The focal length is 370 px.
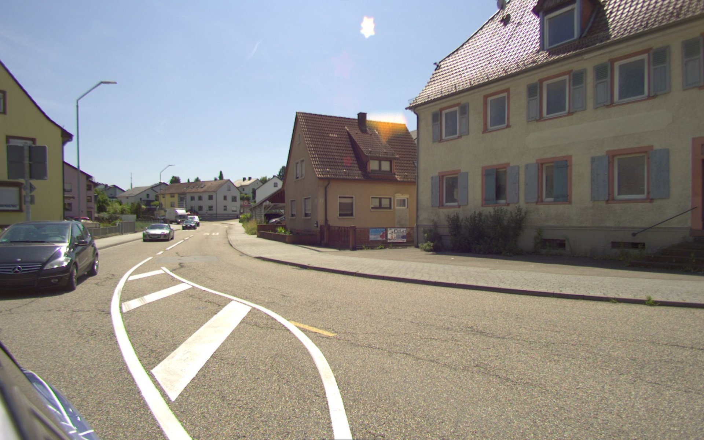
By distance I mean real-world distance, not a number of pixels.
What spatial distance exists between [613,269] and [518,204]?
4.94m

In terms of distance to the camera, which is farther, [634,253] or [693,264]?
[634,253]

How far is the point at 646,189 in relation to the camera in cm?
1173

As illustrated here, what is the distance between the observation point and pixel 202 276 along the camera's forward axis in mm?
11085

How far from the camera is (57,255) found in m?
8.71

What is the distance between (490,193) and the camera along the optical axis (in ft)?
51.8

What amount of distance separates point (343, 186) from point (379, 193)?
273cm

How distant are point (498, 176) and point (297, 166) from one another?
1593cm

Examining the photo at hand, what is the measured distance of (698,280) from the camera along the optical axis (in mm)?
8486

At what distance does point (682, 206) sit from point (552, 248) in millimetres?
3926

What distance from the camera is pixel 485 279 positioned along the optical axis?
29.5ft

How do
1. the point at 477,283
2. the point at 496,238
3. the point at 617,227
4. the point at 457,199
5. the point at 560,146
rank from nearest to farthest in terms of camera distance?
the point at 477,283
the point at 617,227
the point at 560,146
the point at 496,238
the point at 457,199

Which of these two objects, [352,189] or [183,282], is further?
[352,189]

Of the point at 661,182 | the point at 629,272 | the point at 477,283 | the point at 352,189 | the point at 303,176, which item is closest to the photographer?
the point at 477,283

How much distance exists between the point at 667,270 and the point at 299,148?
21.8 meters

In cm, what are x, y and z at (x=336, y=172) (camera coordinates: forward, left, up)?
(2382, 64, 292)

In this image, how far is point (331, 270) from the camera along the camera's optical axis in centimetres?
1138

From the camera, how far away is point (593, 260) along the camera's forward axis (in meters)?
12.2

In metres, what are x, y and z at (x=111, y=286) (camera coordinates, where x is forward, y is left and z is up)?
(9.21, 5.91, -1.65)

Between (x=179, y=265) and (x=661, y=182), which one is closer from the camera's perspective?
(x=661, y=182)

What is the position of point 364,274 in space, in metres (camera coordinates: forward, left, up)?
(10.37, -0.51, -1.52)

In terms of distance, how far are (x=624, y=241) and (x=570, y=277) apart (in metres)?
4.56

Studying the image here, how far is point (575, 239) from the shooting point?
1316cm
